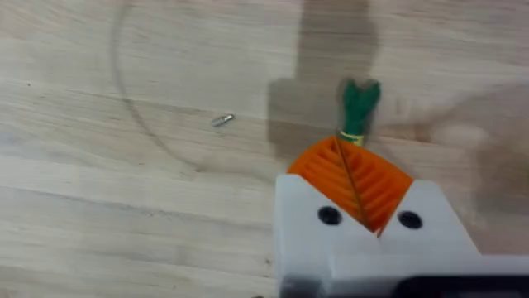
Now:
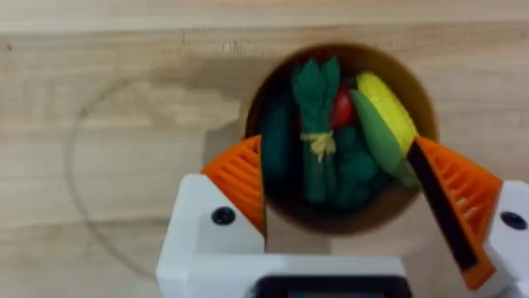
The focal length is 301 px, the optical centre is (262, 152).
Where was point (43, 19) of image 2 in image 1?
out of view
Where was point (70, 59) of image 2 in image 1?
out of view
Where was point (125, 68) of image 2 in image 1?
out of view
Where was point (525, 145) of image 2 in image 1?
out of view
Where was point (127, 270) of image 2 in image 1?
[231, 17]
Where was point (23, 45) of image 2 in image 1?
out of view
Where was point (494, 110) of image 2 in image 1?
out of view
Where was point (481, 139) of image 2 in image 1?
out of view
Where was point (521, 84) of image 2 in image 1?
out of view
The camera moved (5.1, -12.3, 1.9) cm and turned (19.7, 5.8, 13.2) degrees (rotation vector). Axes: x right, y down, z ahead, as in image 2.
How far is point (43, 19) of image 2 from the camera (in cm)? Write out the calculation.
In image 1: out of view, so can't triangulate
Depth by eye ≈ 26.9 cm
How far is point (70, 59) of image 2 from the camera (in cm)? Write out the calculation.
In image 1: out of view, so can't triangulate
Depth by eye ≈ 27.2 cm
